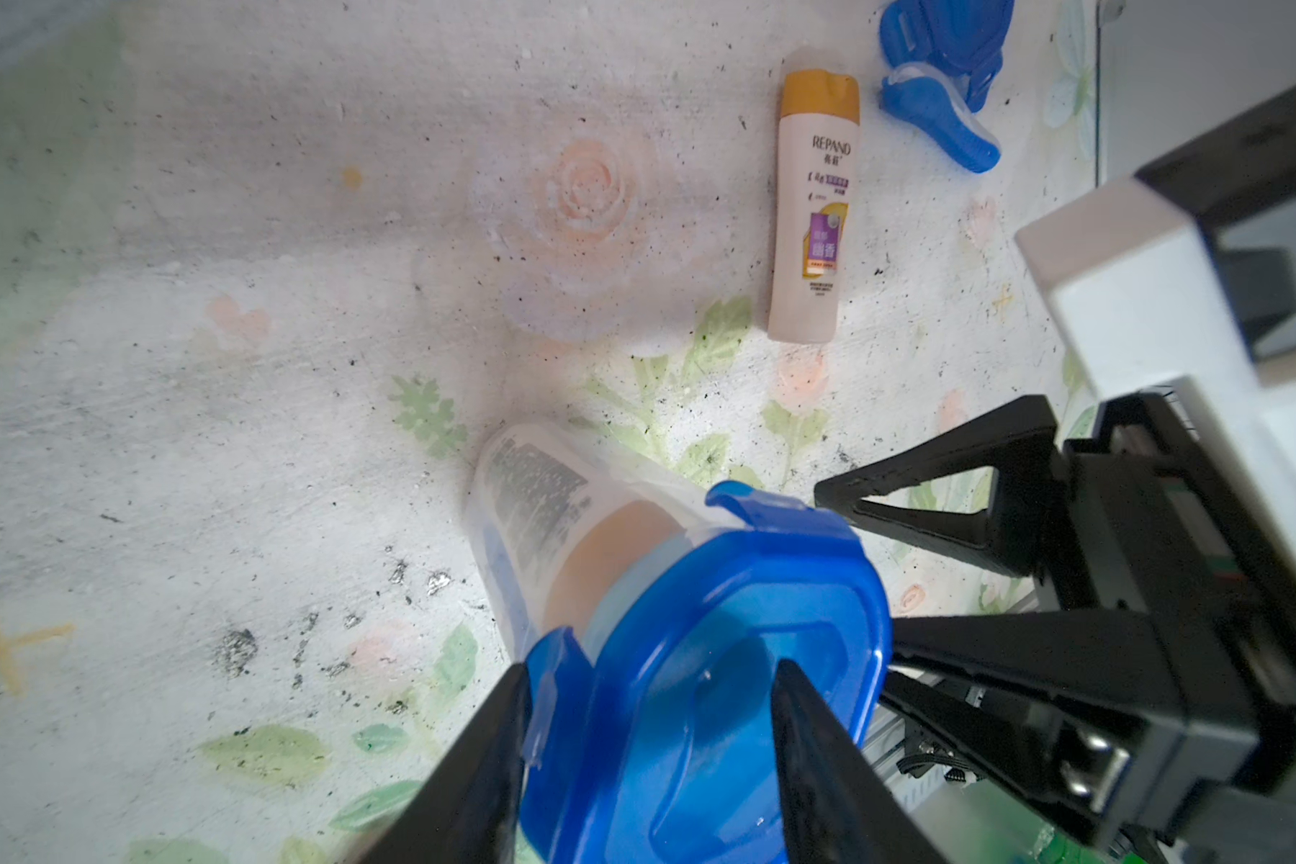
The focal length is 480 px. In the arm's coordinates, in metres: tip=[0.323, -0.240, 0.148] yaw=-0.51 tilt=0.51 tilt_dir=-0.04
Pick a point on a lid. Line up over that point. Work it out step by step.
Lid: pixel (698, 687)
Spot straight below the gripper: (657, 692)
Offset right in the picture ≈ 0.006 m
Offset up in the picture ≈ 0.004 m
Picture right, in the arm's axes = (cos(yaw), sin(yaw)) = (cos(-0.51), sin(-0.51)) = (0.873, -0.488)
Picture up, in the arm's axes = (-sin(yaw), cos(yaw)) = (0.488, 0.873)
Move = offset right · picture right + offset up · picture up = 0.006 · (0.873, -0.488) + 0.004 · (0.488, 0.873) = (0.007, 0.001) m
Target = tip + move = (0.323, -0.240) + (0.007, 0.001) = (0.330, -0.239) m
Length of the move = √(0.007² + 0.001²) = 0.007 m
Lined up already (within 0.02 m)? 0.007 < 0.02, so yes
